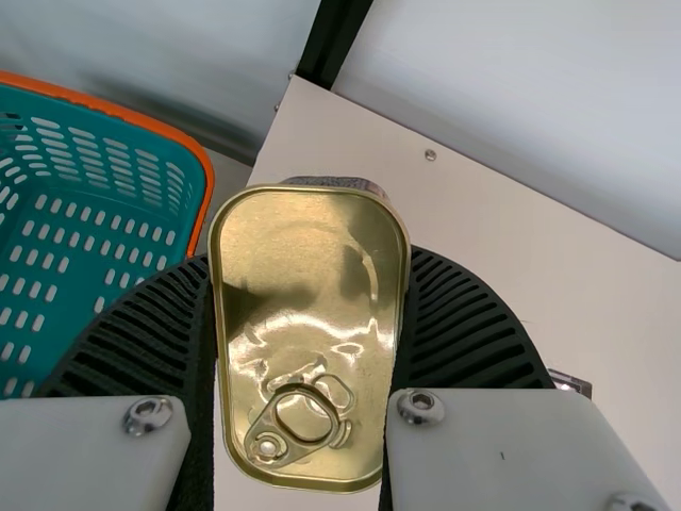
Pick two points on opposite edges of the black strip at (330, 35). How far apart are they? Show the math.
Real size ≈ 3.9 cm
Edges: (312, 27), (350, 45)
Size in pixels = √((350 − 312)² + (45 − 27)²) = 42 px
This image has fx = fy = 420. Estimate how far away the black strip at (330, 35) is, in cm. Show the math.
Depth = focal length × real size / size in pixels = 420 × 3.9 / 42 = 39.0 cm
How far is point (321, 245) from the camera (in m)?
0.112
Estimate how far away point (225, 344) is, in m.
0.119
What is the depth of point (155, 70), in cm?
55.9
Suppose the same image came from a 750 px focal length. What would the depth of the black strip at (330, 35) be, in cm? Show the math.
Depth = focal length × real size / size in pixels = 750 × 3.9 / 42 = 69.6 cm
